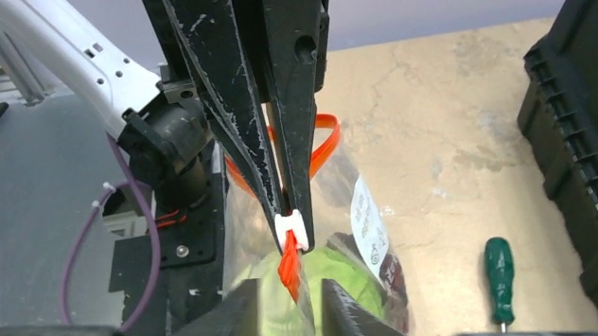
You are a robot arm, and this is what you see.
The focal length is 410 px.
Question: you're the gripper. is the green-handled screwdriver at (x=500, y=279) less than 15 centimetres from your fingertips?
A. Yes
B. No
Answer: B

